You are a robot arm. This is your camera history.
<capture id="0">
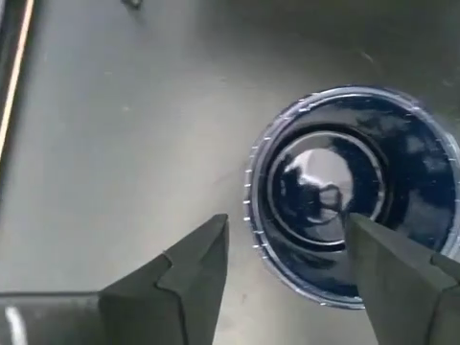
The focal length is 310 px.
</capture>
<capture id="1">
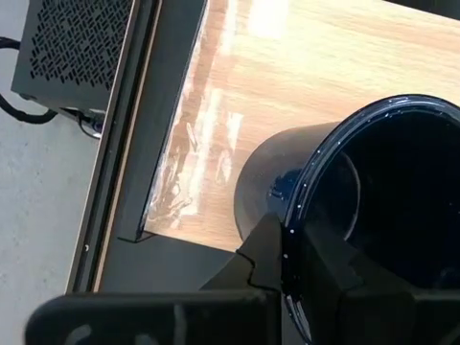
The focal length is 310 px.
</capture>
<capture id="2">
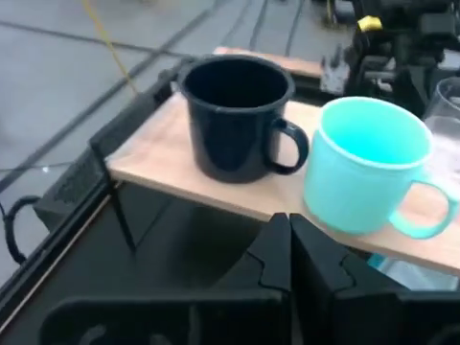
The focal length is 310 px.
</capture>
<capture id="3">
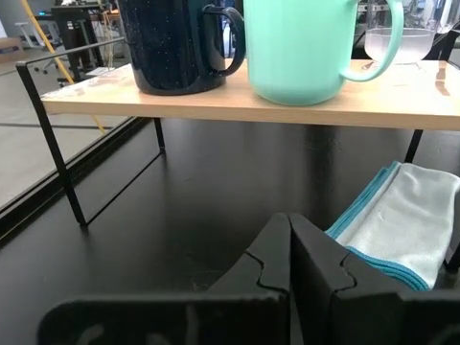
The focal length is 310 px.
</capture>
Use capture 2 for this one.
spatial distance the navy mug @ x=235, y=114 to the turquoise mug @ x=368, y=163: 106 millimetres.
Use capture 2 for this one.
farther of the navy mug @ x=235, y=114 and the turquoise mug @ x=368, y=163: The navy mug.
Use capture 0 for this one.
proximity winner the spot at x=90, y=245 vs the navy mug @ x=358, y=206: The navy mug @ x=358, y=206.
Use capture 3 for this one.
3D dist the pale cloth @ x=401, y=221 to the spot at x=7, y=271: 400 millimetres.
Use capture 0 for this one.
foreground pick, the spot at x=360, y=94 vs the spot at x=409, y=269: The spot at x=409, y=269.
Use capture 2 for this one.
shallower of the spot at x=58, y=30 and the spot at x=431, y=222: The spot at x=431, y=222.
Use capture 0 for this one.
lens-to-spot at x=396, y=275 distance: 70 millimetres.
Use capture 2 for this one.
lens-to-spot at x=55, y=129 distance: 1895 millimetres.
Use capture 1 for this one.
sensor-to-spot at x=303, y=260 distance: 85 millimetres.
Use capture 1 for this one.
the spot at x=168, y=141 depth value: 201 millimetres.
